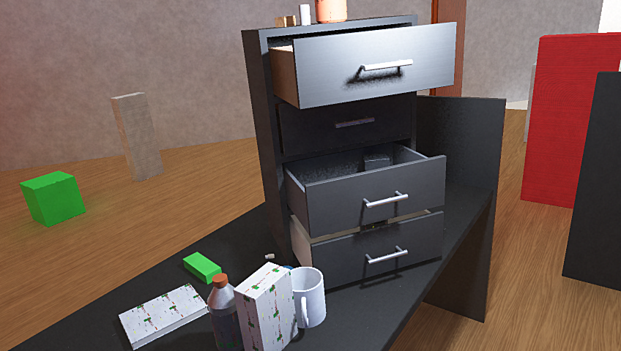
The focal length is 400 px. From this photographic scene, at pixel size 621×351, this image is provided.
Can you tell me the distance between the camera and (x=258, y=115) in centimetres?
108.1

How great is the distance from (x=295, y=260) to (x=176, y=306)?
330 millimetres

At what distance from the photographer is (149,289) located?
1059mm

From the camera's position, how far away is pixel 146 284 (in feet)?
3.548

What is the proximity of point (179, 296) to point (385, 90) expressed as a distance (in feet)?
2.302

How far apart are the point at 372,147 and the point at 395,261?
33.5cm

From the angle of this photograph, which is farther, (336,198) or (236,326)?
(336,198)

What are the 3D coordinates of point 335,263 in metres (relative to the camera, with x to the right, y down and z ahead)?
(0.059, 0.211, 0.947)

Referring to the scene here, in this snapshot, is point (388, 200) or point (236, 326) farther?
point (388, 200)

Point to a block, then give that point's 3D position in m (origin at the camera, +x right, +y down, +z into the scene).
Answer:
[285, 21], at (-0.065, -0.395, 1.014)

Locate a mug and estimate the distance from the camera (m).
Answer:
[308, 297], 0.847 m

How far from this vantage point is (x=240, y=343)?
2.716ft

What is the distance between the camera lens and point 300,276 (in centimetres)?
92.8

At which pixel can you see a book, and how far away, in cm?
(162,315), 92.8 cm

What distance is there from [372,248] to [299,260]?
0.711 ft

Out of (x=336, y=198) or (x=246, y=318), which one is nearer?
(x=246, y=318)

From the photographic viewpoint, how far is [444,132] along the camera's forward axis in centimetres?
147.1

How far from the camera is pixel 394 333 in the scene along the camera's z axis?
845mm

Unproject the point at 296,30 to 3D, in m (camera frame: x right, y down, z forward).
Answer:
(-0.033, -0.332, 0.904)

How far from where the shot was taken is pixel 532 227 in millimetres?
2319
